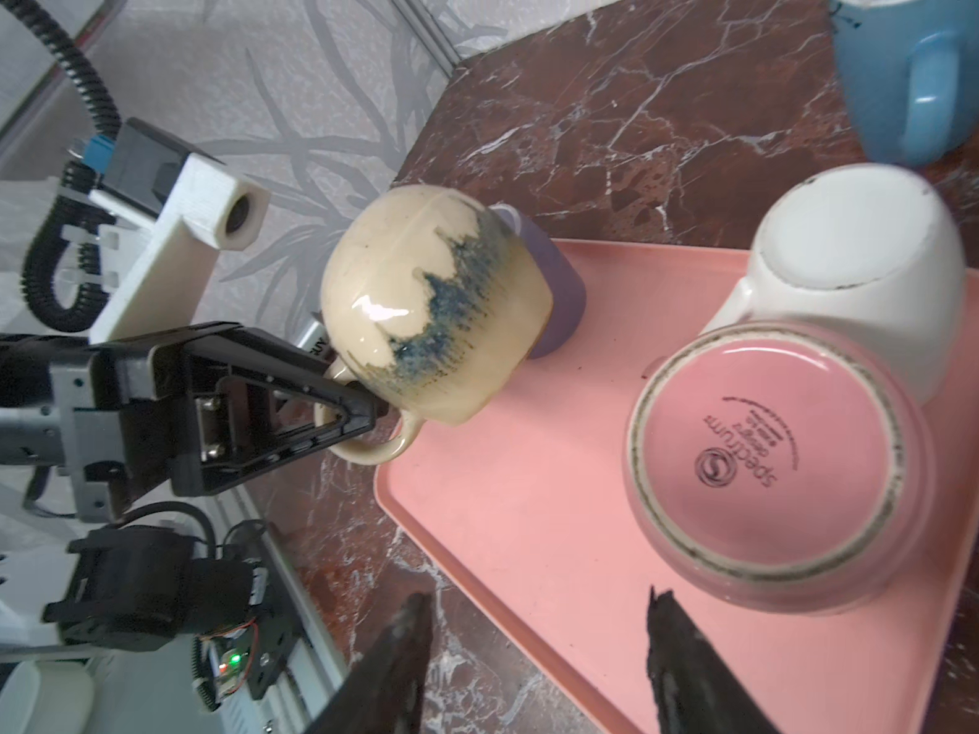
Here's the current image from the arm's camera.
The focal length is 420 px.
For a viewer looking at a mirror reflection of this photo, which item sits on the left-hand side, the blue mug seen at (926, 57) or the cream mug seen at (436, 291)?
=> The blue mug
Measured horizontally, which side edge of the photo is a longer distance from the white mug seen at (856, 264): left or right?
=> Left
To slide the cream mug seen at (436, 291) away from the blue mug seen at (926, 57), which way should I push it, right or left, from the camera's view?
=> Left
